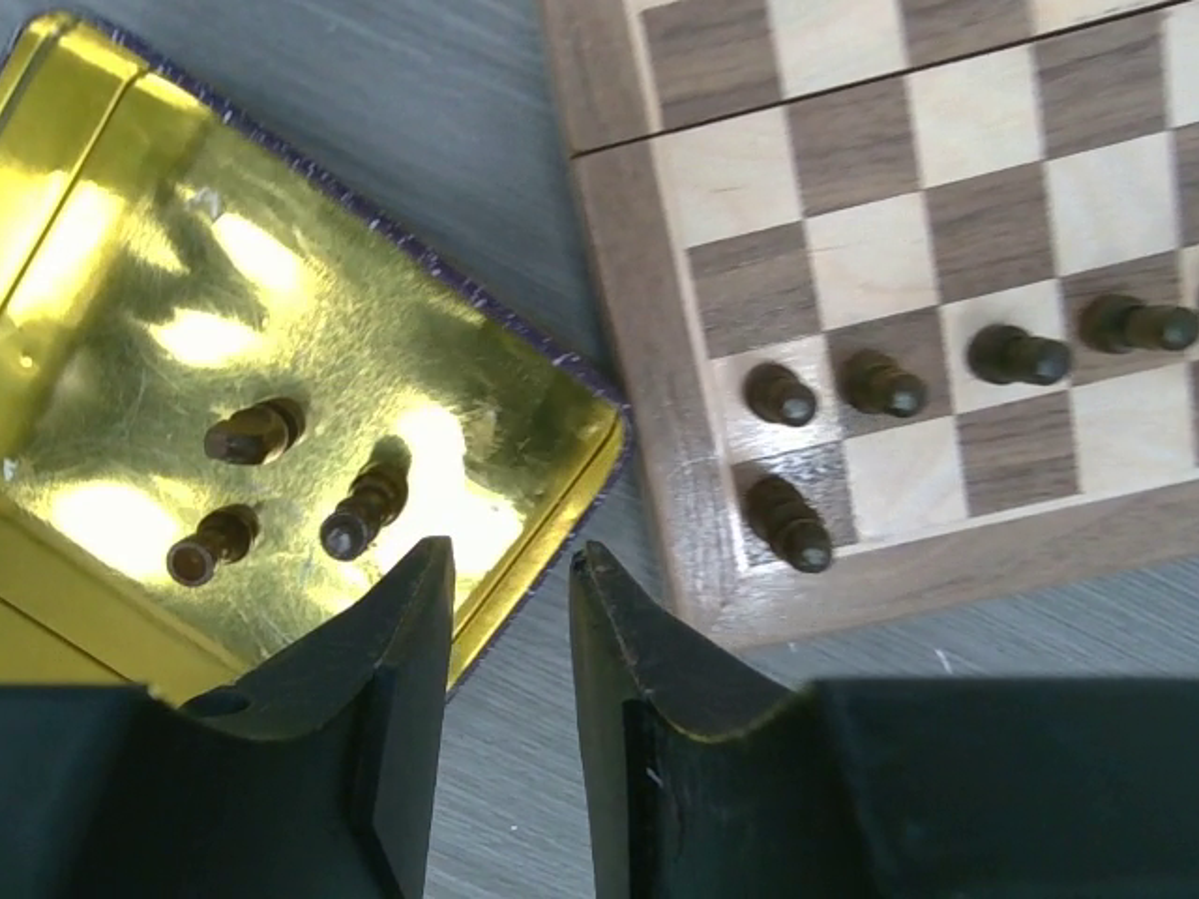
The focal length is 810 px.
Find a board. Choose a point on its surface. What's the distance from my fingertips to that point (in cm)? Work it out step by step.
Where the fingertips would meet: at (505, 557), depth ≈ 14.9 cm
Board: at (915, 206), depth ≈ 20.5 cm
Forward = object depth - fingertip depth = 20.5 - 14.9 = 5.6 cm
Right of the fingertips ≈ 10.3 cm
Down from the fingertips ≈ -8.2 cm
Distance = √(forward² + right² + down²) = √(5.6² + 10.3² + (-8.2)²) = 14.3 cm
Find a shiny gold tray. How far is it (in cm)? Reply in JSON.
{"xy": [143, 280], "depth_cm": 23.4}
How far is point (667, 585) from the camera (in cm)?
23.1
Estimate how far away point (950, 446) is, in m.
0.217
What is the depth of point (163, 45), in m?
0.226
